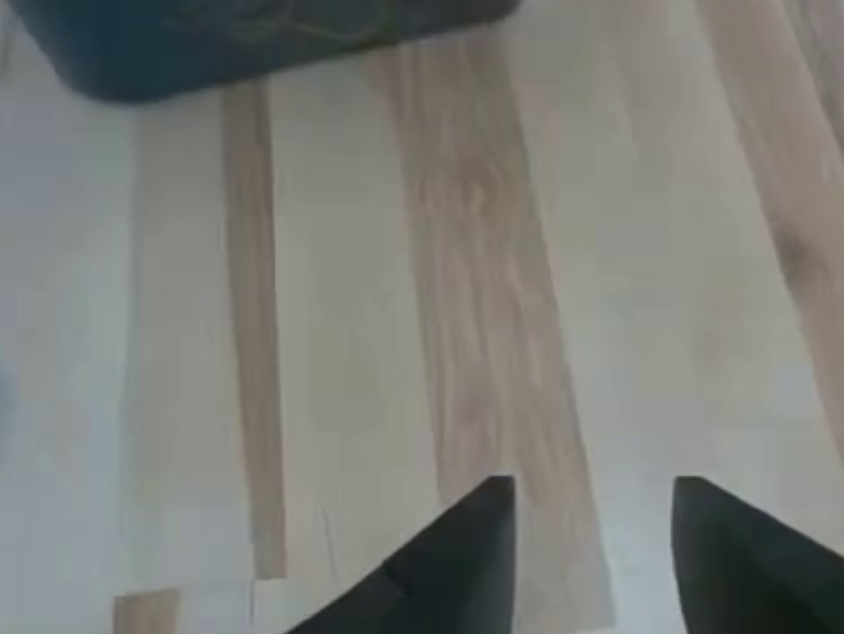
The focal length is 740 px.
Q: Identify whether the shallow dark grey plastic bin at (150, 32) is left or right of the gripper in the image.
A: Pretty sure it's left.
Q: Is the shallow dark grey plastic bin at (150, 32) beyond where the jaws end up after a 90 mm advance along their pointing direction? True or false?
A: true
